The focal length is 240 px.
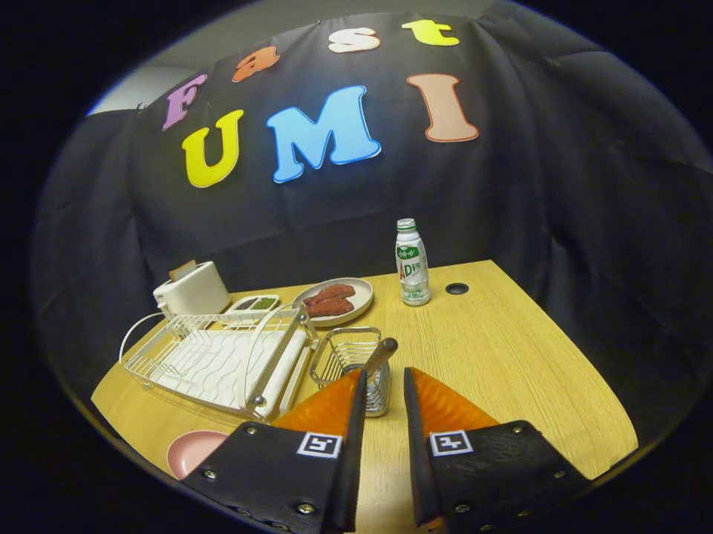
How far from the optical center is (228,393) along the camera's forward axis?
0.991 ft

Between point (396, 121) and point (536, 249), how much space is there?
0.62 meters

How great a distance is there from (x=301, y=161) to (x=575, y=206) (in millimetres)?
796

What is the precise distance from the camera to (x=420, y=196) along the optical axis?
2.032 ft

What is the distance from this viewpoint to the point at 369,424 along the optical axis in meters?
0.23

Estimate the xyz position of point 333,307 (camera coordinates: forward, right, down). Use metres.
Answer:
(0.527, -0.053, 0.101)

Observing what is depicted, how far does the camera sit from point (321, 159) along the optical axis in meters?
0.63

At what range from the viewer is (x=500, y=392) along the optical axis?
21.6cm

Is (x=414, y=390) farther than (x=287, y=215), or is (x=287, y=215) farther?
(x=287, y=215)

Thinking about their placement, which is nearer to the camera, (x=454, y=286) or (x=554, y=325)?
(x=554, y=325)

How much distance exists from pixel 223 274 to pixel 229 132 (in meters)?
0.59

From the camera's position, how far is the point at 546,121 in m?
0.41

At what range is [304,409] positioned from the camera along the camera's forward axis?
0.305 ft

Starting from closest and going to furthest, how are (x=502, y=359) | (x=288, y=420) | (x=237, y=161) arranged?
(x=288, y=420) → (x=502, y=359) → (x=237, y=161)

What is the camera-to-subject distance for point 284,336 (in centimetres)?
33.3

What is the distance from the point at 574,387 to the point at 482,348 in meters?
0.16

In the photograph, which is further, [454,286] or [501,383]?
[454,286]

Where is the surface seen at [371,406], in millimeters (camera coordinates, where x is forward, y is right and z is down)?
(230, 12, 178)

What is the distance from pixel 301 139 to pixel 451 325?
68.3 centimetres

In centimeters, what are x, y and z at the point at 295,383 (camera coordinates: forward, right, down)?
(31.5, -9.7, 19.4)

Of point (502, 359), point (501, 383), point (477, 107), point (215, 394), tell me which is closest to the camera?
point (501, 383)

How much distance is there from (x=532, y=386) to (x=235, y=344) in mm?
533

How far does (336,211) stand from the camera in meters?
0.67
